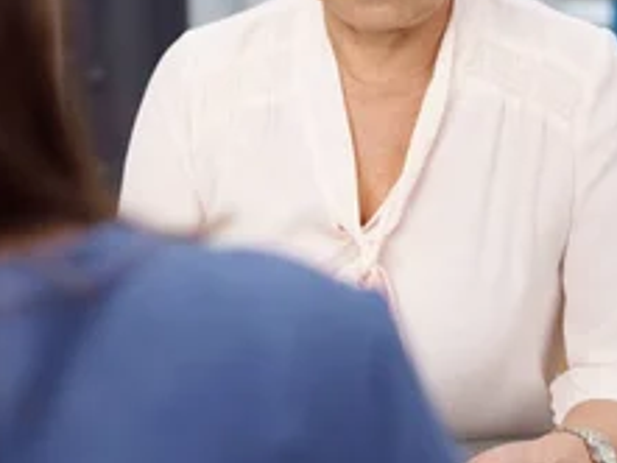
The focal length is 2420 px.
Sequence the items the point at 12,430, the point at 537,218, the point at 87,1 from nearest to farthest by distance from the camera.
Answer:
the point at 12,430
the point at 537,218
the point at 87,1

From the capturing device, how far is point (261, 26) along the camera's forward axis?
7.64 feet

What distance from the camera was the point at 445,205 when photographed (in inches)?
86.1

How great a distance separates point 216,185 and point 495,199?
0.27m

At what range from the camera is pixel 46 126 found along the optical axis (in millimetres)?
943

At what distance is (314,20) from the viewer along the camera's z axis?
91.0 inches

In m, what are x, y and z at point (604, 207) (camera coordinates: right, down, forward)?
(0.26, -0.02, 2.17)

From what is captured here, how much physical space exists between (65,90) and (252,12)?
1.38m

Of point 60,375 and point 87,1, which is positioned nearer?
point 60,375

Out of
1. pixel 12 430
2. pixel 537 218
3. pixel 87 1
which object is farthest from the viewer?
pixel 87 1

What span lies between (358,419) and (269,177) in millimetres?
1283

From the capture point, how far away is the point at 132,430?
918 mm

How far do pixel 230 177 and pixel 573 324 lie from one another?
34 cm

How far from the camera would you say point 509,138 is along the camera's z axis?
2.20 meters

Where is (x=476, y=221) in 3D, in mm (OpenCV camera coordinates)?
(149, -9, 2181)

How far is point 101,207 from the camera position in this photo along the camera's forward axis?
0.96 meters

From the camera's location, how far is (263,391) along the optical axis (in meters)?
0.94

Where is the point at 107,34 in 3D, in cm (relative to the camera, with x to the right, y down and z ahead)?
(-31, -31, 379)

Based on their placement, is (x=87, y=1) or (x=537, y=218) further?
(x=87, y=1)

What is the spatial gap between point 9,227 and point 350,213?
128 centimetres

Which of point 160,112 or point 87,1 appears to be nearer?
point 160,112

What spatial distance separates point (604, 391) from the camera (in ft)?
6.84

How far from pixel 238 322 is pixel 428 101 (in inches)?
50.6
